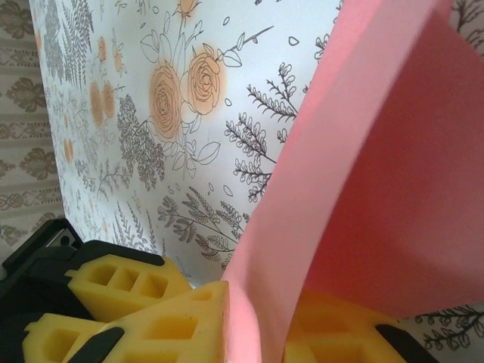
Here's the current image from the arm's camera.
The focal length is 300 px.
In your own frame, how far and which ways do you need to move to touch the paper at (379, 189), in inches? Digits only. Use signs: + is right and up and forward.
(1.2, 1.6, -0.3)
